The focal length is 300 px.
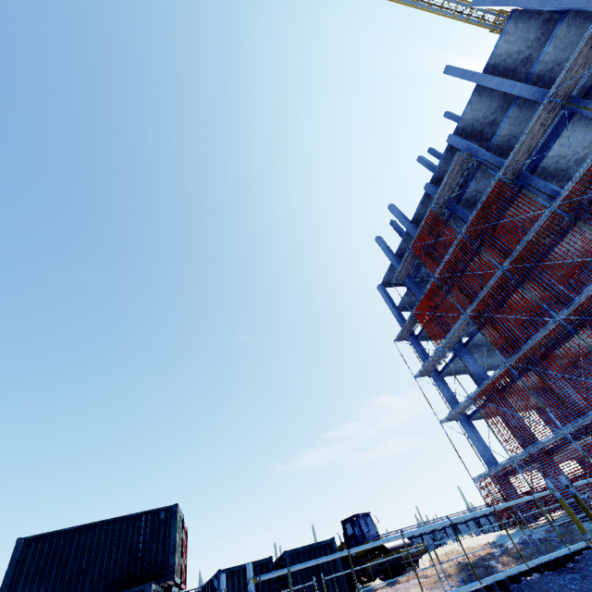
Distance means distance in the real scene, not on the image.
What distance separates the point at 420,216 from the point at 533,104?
11.1 meters

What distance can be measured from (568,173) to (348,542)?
26.3 metres

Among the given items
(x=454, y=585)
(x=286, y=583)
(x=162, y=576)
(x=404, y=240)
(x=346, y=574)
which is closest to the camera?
(x=454, y=585)

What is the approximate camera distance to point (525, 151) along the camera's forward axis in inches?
677

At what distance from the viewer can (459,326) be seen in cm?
2141

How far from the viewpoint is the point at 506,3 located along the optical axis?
19047 millimetres

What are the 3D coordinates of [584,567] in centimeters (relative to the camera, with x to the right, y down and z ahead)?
(955, 900, 981)

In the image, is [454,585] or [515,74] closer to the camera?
[454,585]

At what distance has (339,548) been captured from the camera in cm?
1772

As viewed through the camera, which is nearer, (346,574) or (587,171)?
(587,171)

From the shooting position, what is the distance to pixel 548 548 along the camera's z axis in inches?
477

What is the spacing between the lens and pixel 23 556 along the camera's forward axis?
1166 cm

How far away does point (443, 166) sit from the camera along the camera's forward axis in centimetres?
2542

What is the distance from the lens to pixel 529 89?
17.8m

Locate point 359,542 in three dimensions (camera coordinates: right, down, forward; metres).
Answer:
(3.81, 14.81, 17.78)

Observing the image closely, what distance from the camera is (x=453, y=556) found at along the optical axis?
1459 cm

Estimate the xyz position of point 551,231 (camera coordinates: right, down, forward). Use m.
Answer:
(13.11, -3.30, 15.17)

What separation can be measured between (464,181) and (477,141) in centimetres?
340

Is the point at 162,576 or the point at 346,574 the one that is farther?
the point at 346,574

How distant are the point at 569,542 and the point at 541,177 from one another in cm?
1898

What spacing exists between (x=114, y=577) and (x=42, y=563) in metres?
2.86

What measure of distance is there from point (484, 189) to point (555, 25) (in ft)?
35.3

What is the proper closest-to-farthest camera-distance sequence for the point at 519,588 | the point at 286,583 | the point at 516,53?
the point at 519,588 < the point at 286,583 < the point at 516,53
